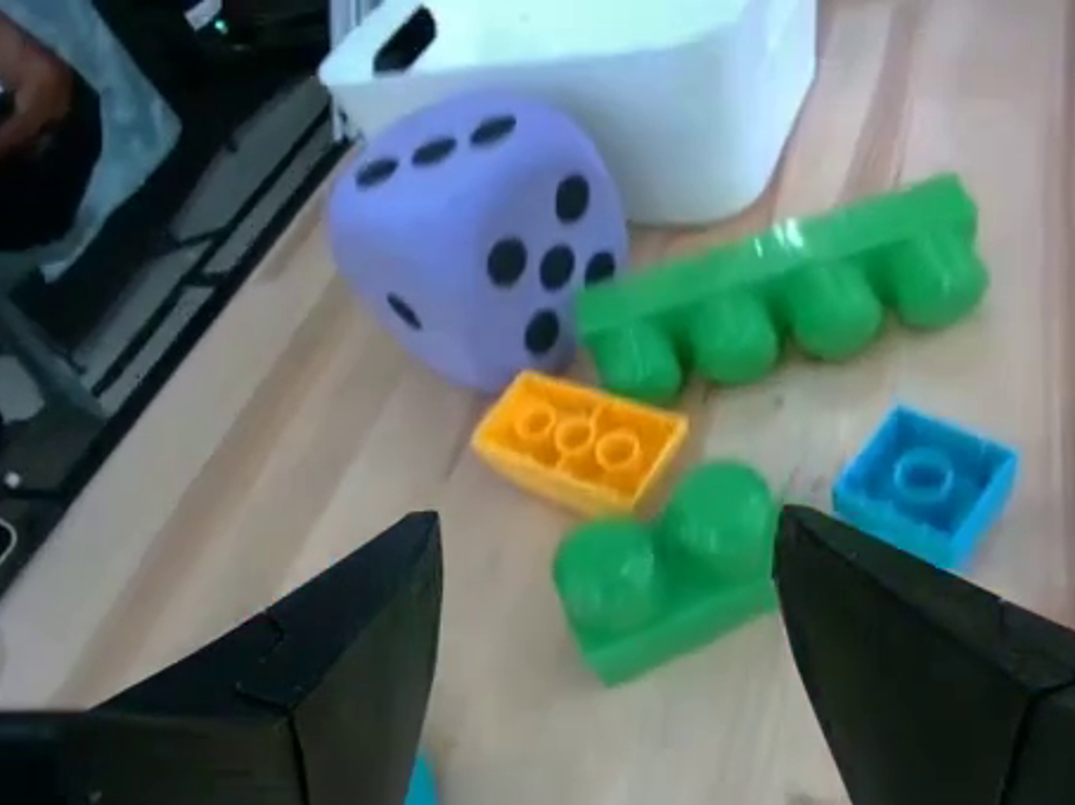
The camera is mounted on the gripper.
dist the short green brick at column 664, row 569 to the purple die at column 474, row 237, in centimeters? ~11.5 centimeters
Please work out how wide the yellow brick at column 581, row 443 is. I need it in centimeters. ~3.7 centimeters
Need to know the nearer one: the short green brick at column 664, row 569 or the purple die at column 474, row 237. the short green brick
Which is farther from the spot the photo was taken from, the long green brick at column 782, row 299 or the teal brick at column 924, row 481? the long green brick
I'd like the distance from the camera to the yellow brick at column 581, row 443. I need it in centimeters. ~24.3 centimeters
